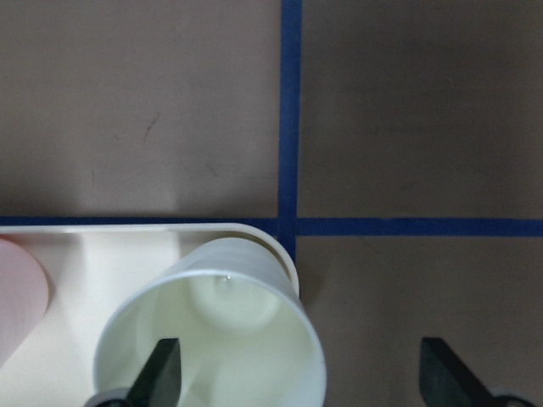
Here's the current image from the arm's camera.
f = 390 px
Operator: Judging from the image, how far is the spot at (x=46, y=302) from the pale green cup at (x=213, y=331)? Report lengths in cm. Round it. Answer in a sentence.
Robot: The real-world distance between the spot at (x=46, y=302) and the pale green cup at (x=213, y=331) is approximately 9 cm.
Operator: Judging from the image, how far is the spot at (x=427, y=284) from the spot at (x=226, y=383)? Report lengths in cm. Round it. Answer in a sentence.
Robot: The real-world distance between the spot at (x=427, y=284) and the spot at (x=226, y=383) is approximately 12 cm.
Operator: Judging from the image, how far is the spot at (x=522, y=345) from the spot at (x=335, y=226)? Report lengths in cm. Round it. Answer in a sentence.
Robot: The real-world distance between the spot at (x=522, y=345) and the spot at (x=335, y=226) is approximately 13 cm.
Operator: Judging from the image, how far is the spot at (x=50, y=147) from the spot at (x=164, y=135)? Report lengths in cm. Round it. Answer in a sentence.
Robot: The real-world distance between the spot at (x=50, y=147) and the spot at (x=164, y=135) is approximately 6 cm.
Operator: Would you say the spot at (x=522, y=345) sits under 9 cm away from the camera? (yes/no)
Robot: no
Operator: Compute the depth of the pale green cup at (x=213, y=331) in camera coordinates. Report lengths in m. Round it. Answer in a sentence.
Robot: The pale green cup at (x=213, y=331) appears at a camera distance of 0.21 m.
